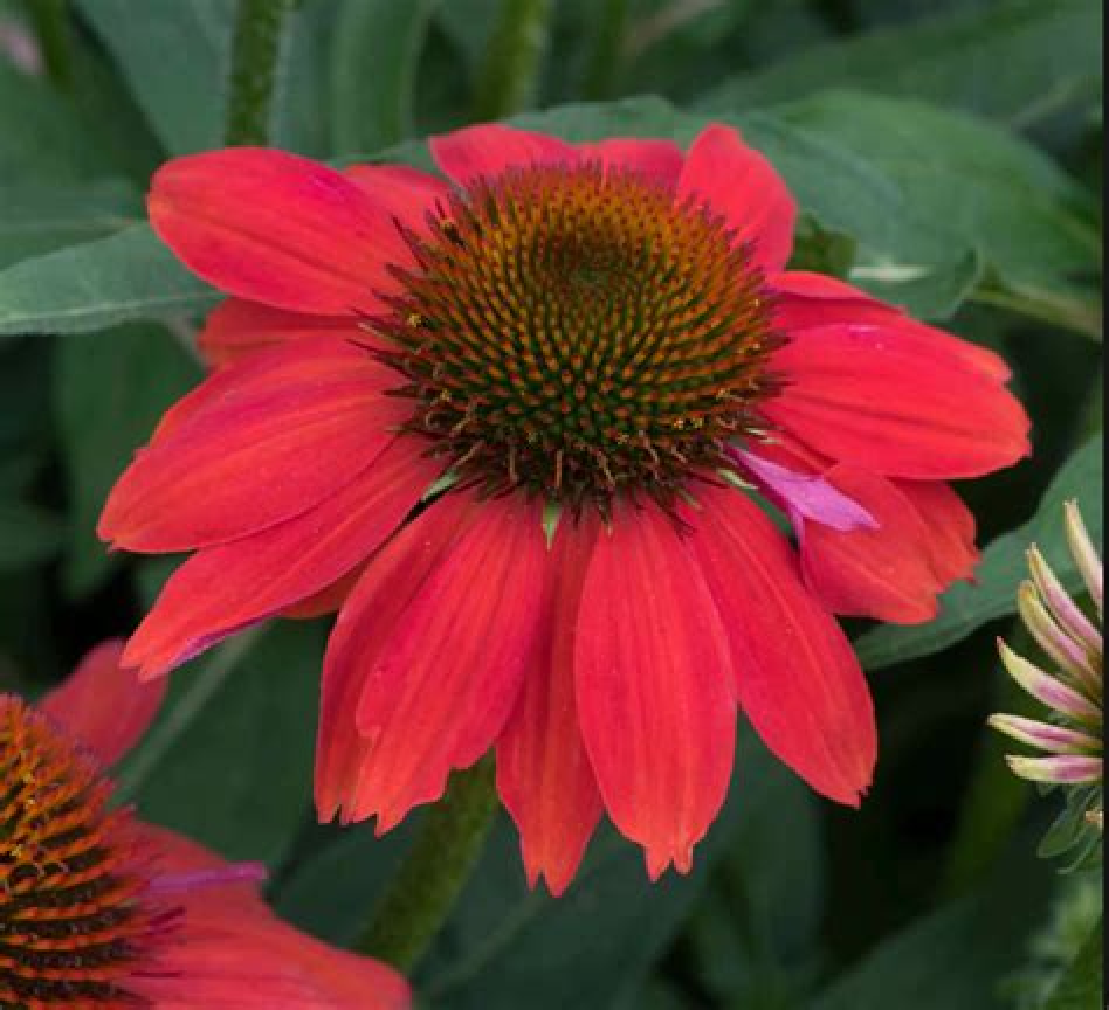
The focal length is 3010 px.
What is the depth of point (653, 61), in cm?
41.9
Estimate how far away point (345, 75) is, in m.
0.352
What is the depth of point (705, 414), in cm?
26.9
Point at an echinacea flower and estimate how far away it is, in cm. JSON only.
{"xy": [550, 471], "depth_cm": 26.6}
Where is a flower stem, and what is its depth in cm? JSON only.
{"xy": [434, 870], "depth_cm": 28.5}
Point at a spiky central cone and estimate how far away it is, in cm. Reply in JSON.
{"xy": [579, 337], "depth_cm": 26.8}
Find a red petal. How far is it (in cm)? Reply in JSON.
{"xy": [553, 730], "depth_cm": 25.8}
